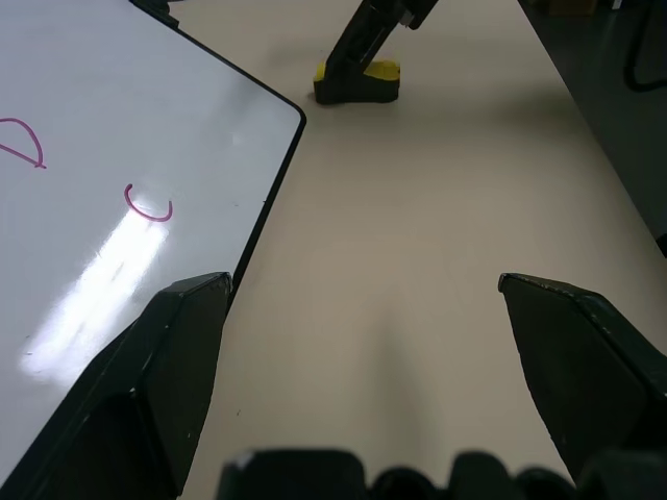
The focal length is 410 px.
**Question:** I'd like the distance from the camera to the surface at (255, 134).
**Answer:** 25.2 centimeters.

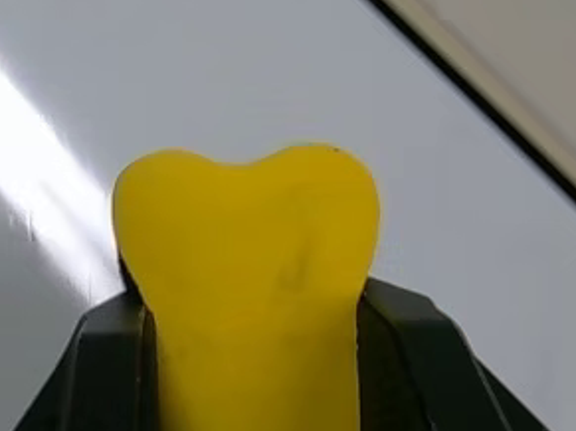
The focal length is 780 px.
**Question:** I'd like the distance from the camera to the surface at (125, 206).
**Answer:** 9.3 centimeters.

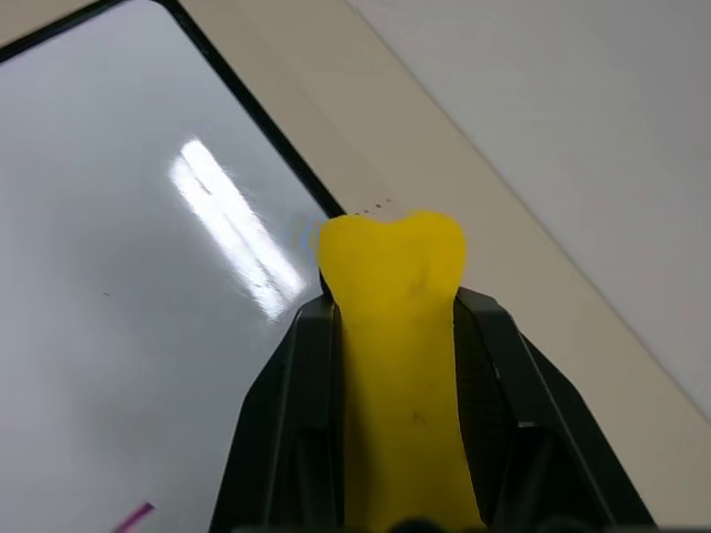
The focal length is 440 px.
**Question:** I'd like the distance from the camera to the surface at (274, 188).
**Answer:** 12.4 centimeters.

